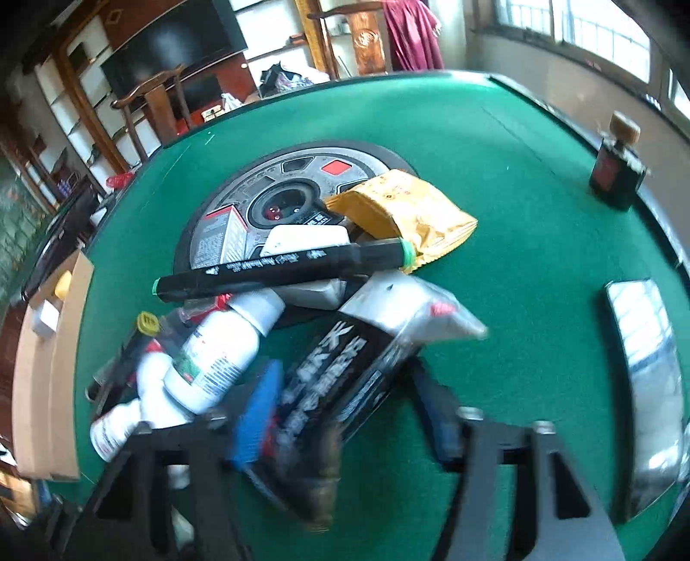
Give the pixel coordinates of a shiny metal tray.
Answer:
(652,388)

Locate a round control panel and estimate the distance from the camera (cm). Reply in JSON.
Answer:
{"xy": [302, 194], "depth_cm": 22.1}

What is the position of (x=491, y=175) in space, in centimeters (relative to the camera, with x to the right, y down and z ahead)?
(13.4, -10.5, 19.4)

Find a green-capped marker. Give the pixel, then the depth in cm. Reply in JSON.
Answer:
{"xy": [284, 267], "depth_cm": 12.7}

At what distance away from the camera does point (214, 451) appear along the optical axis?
5.8cm

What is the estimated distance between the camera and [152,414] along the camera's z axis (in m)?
0.103

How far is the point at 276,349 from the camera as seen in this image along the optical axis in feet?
0.491

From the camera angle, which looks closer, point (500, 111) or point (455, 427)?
point (455, 427)

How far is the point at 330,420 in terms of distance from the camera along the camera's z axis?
9.2 cm

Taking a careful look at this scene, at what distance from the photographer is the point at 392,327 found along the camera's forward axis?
102mm

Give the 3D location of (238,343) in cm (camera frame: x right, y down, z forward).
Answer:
(-5.2, 2.6, 12.5)

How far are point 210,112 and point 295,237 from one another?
234.7cm

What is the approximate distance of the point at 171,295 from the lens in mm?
127

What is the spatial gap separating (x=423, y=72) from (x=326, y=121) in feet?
1.044

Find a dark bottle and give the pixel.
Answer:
[616,168]

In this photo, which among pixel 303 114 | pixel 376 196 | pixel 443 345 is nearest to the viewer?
pixel 443 345

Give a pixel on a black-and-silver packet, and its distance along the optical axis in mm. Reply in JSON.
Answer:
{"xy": [345, 379], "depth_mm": 99}

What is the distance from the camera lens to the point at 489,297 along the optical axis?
0.138 metres

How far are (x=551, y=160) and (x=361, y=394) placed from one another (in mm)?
306

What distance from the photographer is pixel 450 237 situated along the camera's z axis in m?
0.144

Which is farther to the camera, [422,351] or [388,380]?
[422,351]

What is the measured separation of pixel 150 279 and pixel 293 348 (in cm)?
18.0

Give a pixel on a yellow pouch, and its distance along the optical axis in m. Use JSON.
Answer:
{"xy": [409, 211], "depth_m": 0.145}
